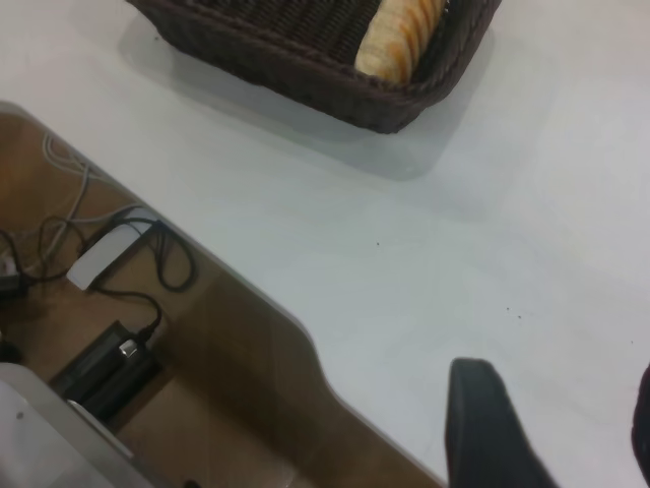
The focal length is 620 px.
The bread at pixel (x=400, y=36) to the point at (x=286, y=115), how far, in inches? 4.6 in.
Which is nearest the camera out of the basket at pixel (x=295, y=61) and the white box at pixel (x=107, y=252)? The basket.
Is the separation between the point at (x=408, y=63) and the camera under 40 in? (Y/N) Y.
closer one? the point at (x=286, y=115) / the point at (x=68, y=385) The point at (x=286, y=115).
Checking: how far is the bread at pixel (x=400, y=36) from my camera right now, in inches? 18.1 in.
